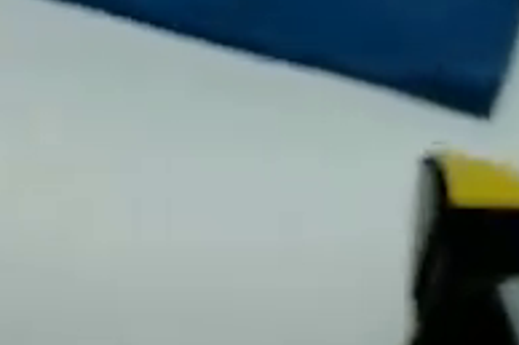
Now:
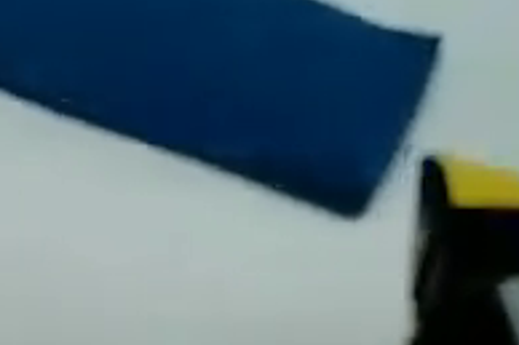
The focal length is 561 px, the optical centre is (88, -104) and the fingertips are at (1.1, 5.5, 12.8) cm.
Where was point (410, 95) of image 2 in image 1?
[507, 33]
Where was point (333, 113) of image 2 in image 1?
[446, 49]
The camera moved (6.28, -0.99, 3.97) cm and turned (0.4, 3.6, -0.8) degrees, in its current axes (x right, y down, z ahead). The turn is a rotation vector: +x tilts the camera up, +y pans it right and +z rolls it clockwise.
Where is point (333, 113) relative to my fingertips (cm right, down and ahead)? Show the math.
In image 1: (446, 49)
Lens distortion: too large to triangulate
Depth ~ 18.0 cm
Right of the camera ~ 8.9 cm
Down from the camera ~ 7.9 cm
Offset = (right, down, depth) - fingertips = (8.9, 7.9, 18.0) - (1.1, 5.5, 12.8) = (7.8, 2.4, 5.2) cm
If I closed now, would that point be between the fingertips? no
